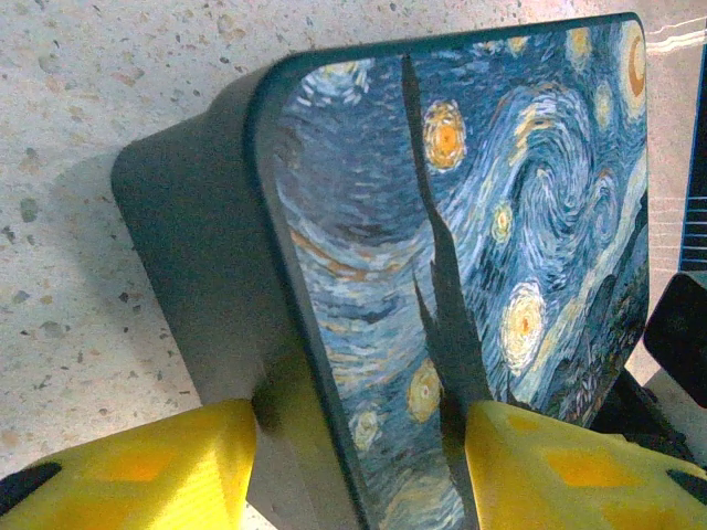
How far does the camera sit from point (515, 176) in cm? Format: JSON -> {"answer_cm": 9.5}
How far away from the viewer does point (600, 18) sit in cm? Format: JSON -> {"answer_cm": 12.3}
ok so point (615, 317) and point (95, 480), which one is further away from the camera in this shot
Format: JSON -> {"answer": "point (615, 317)"}
Find the distance between point (515, 176) and point (481, 17). Report lengths in cm. Format: JSON -> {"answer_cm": 16.0}
